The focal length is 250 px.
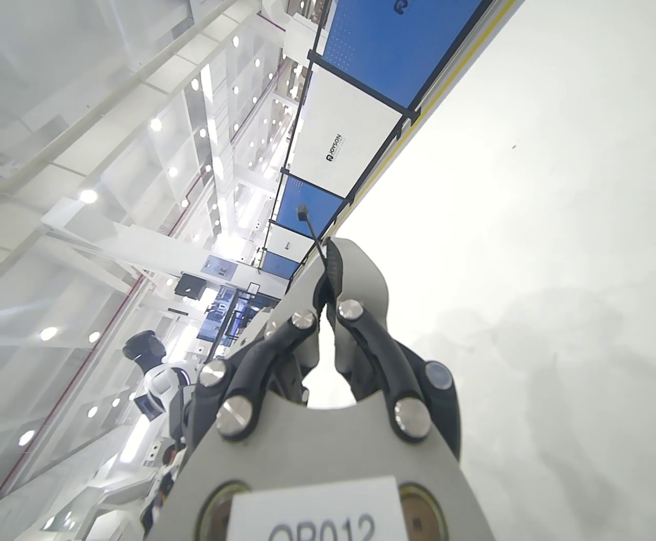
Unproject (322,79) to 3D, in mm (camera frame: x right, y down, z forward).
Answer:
(-76, -1565, 2007)

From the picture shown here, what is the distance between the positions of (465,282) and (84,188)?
5.933 m

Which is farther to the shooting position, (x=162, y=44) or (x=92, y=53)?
(x=162, y=44)

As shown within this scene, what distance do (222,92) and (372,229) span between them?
24.786 feet

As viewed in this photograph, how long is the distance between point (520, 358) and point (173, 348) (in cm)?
776.7

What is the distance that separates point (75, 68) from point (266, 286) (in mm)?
5047

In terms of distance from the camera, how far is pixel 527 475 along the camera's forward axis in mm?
117

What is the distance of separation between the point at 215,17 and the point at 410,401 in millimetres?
8255

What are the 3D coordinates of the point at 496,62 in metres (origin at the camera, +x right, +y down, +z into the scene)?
(0.193, -0.230, 0.270)

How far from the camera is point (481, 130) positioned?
254mm

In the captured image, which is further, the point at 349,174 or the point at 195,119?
the point at 195,119

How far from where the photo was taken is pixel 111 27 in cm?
404.4

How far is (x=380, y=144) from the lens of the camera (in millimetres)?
2401

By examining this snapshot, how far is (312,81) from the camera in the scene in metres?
2.042

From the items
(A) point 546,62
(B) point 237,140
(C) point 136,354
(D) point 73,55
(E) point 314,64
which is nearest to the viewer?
(A) point 546,62

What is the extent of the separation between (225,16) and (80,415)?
9.978m

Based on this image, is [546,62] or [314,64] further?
[314,64]

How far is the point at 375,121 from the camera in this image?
87.14 inches

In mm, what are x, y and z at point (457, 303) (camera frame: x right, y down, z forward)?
(110, 39, 202)

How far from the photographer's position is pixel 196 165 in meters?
6.188

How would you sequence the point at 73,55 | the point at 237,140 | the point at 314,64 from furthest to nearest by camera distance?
the point at 237,140, the point at 73,55, the point at 314,64

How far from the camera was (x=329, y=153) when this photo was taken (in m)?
2.628

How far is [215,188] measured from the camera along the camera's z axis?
6793 millimetres
